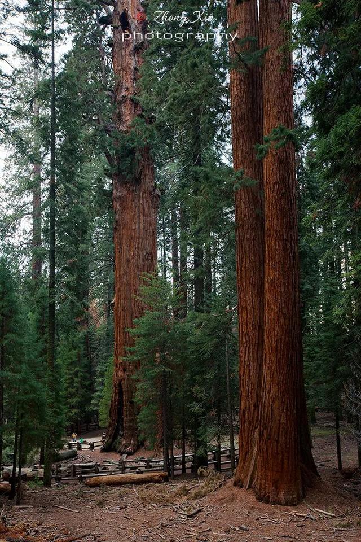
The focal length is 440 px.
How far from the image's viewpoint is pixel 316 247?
14617 millimetres

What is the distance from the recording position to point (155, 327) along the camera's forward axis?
1111 centimetres

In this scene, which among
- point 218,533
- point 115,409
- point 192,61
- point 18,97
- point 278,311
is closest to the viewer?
point 218,533

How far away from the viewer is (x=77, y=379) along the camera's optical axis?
93.1ft

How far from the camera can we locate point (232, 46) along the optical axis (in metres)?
8.14

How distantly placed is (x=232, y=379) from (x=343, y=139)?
718cm

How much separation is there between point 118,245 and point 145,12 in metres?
7.54

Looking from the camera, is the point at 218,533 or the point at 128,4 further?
the point at 128,4

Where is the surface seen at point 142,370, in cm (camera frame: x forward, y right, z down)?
(1148, -98, 259)

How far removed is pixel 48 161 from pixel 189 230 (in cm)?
498

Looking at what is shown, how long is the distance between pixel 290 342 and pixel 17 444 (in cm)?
714

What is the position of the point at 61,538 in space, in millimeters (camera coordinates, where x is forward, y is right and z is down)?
(6105, -1662, 3720)

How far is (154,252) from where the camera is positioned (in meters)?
15.0

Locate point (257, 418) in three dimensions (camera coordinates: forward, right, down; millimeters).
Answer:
(7168, 1259, 2403)

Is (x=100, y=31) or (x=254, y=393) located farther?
(x=100, y=31)

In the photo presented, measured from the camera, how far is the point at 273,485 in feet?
20.9

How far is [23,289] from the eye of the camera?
1305cm

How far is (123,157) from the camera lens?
570 inches

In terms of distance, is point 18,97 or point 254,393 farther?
point 18,97

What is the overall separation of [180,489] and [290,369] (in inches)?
132

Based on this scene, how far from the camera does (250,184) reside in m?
7.53

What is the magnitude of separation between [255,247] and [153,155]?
28.1 feet

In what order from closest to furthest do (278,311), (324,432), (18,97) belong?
(278,311), (18,97), (324,432)
